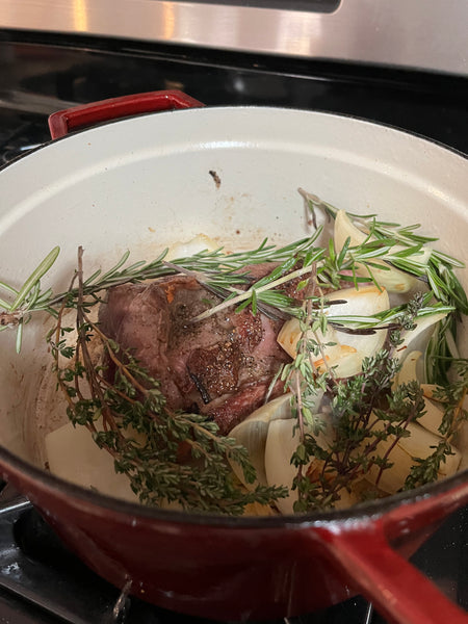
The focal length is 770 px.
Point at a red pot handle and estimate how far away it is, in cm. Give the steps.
Pixel: (118, 109)
Endpoints: (49, 123), (201, 102)
Size in the image = √((201 − 49)² + (123 − 102)²) = 153 px
Actual size ≈ 9.4 cm
Depth = focal length × actual size / size in the image = 770 × 9.4 / 153 = 47.3 cm
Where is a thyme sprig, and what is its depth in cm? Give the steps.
Pixel: (147, 424)
Endpoints: (51, 333), (238, 514)
Size in the image = √((238 − 51)² + (514 − 333)²) = 260 px
Actual size ≈ 12.9 cm
Depth = focal length × actual size / size in the image = 770 × 12.9 / 260 = 38.2 cm
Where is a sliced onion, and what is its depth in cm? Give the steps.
Pixel: (85, 462)
Endpoints: (48, 434), (137, 500)
Size in the image = √((137 − 48)² + (500 − 434)²) = 111 px
Actual size ≈ 5.9 cm
Depth = focal length × actual size / size in the image = 770 × 5.9 / 111 = 40.9 cm
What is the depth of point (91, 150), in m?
0.463
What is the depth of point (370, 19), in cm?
52.5
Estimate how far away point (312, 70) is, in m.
0.566
